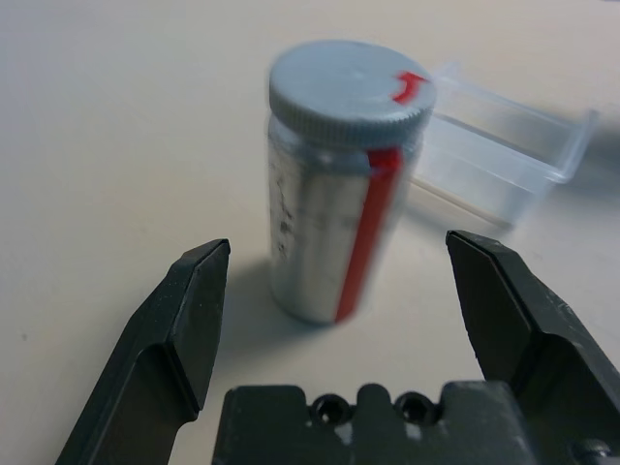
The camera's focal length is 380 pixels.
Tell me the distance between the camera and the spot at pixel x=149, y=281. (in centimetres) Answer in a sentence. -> I'd say 19.0 cm.
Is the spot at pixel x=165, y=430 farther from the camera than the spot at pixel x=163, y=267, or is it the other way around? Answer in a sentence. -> The more distant is the spot at pixel x=163, y=267.
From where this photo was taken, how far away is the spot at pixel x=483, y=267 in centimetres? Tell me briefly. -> Approximately 10.1 cm.
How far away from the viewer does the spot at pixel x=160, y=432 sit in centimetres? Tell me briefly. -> Estimated at 7.9 cm.
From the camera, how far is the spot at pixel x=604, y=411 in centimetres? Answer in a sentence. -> It's roughly 6.6 cm from the lens.
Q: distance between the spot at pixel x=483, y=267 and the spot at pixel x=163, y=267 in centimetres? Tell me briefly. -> Looks like 15.4 cm.
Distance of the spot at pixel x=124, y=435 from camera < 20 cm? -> yep
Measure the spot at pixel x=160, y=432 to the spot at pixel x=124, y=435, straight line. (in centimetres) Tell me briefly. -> Close to 1.3 cm.
